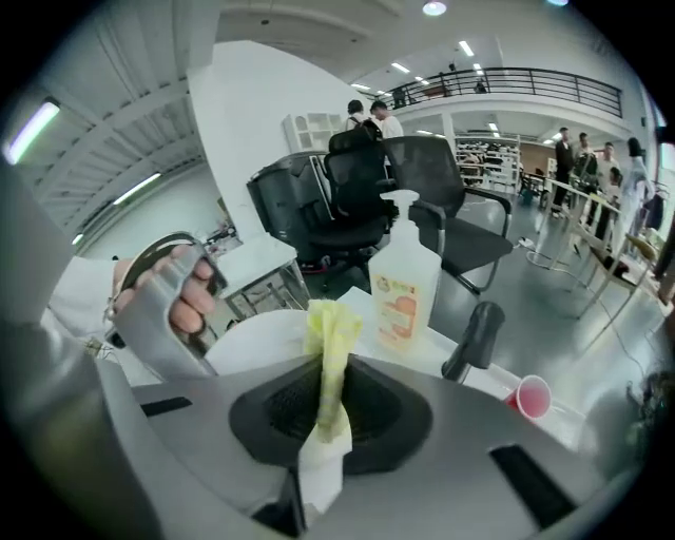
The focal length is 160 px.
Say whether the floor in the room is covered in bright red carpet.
No, it's a smooth grey floor.

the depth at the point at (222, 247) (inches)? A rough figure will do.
61 inches.

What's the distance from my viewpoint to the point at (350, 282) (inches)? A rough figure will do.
51 inches.

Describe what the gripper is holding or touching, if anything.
It appears to be holding a crumpled, soft-looking yellow and white item.

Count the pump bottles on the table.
There is one pump bottle.

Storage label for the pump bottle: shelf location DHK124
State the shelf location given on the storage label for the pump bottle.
The shelf location is DHK124.

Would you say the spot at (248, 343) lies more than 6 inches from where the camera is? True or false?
False.

